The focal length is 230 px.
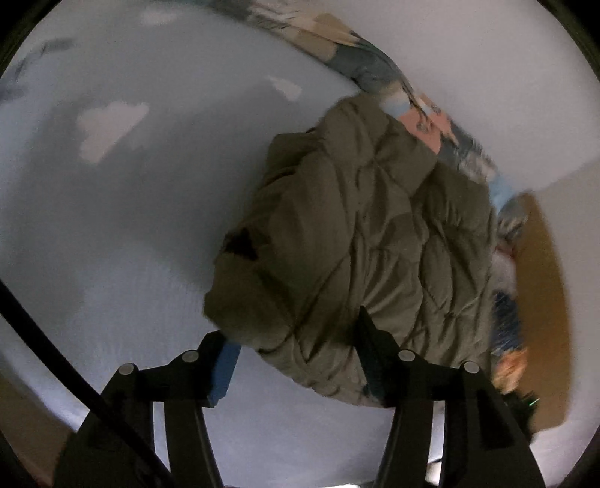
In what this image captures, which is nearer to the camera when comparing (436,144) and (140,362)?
(140,362)

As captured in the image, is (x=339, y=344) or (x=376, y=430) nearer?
(x=339, y=344)

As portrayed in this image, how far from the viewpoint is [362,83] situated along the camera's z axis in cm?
52.4

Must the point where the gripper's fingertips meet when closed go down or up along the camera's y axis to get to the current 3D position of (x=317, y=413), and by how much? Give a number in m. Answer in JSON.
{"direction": "down", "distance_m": 0.135}

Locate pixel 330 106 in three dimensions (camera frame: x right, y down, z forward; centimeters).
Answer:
(6.1, -29.0, 39.6)

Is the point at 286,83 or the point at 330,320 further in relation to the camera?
the point at 286,83

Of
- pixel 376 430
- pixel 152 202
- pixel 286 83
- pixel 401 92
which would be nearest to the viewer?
pixel 152 202

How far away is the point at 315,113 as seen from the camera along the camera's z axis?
354mm

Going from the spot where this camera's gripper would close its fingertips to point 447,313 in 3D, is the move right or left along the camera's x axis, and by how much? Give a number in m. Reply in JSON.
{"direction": "right", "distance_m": 0.141}

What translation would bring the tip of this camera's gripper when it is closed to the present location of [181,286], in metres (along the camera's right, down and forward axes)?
(-0.096, -0.006, 0.039)

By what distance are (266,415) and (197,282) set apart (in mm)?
136

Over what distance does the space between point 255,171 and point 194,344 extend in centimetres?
18.7

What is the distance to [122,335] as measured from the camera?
0.426 feet

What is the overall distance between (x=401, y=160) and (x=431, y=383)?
0.195 m

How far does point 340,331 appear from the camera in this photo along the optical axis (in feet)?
0.348

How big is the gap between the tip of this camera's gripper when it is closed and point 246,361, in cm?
9.1

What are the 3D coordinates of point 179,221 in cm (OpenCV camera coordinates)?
(-10.6, -2.6, 18.3)

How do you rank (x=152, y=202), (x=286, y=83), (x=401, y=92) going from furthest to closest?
(x=401, y=92), (x=286, y=83), (x=152, y=202)

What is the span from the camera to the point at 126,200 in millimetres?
159

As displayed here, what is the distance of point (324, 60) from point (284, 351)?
0.674 m

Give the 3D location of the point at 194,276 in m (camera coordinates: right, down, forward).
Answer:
(-0.087, 0.021, 0.178)

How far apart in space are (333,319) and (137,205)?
7.21 inches

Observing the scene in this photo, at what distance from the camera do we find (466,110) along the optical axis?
751mm

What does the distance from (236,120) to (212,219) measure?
0.145 metres

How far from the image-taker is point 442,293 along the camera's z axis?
181mm

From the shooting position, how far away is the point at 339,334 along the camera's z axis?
0.346ft
